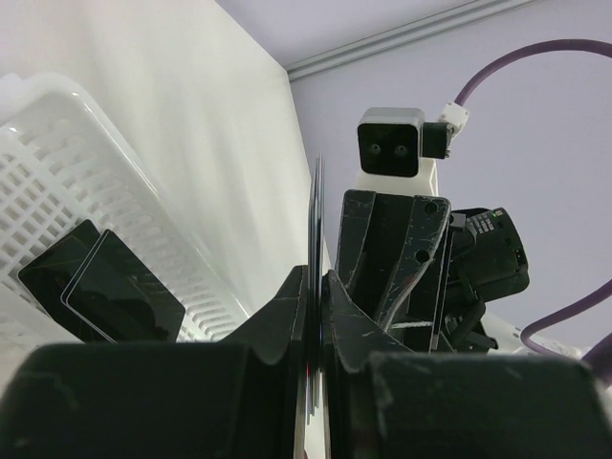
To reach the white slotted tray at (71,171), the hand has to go left.
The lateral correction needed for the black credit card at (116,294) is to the left.
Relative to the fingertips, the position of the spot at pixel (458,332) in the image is lower.
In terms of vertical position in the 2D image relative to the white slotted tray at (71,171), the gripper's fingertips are further down.
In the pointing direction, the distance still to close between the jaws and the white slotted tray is 74 mm.
